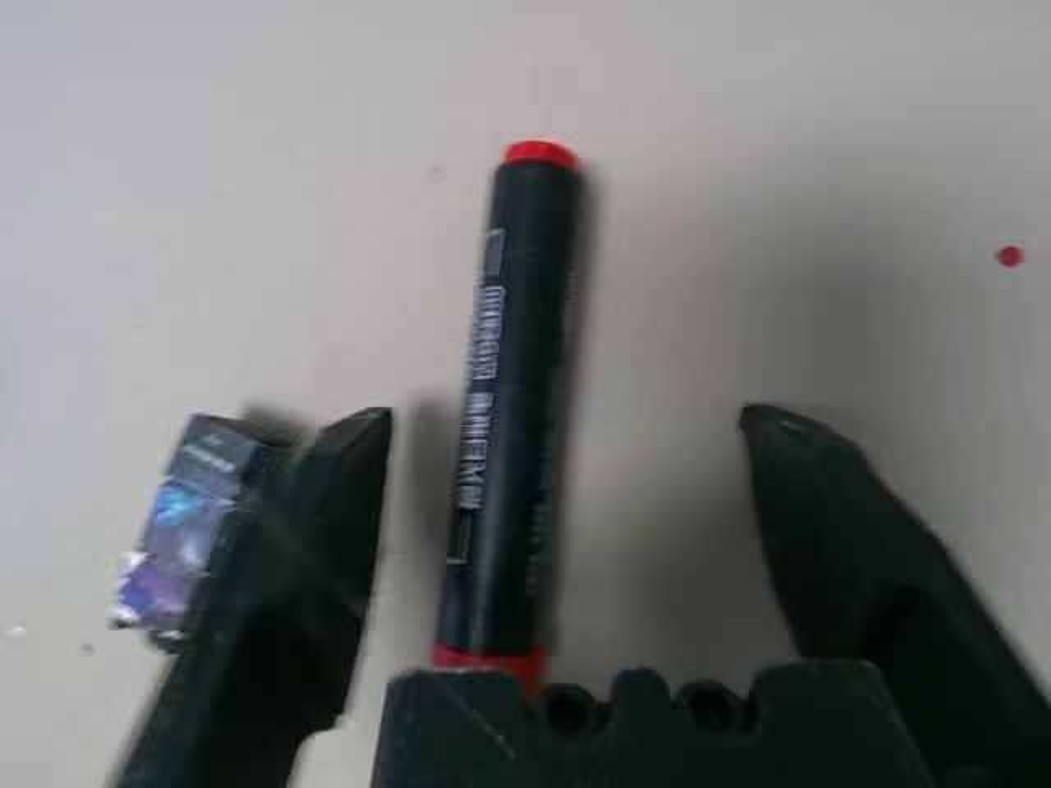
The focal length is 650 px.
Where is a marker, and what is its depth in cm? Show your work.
Location: (509, 447)
Endpoints: (463, 409), (561, 420)
Size in the image = sqrt((561 - 463)^2 + (420 - 409)^2) = 99 px
Actual size: about 1.8 cm
Depth = focal length * actual size / size in the image = 650 * 1.8 / 99 = 11.8 cm
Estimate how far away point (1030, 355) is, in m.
0.11
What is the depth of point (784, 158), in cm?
12.6
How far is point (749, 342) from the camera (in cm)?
12.1
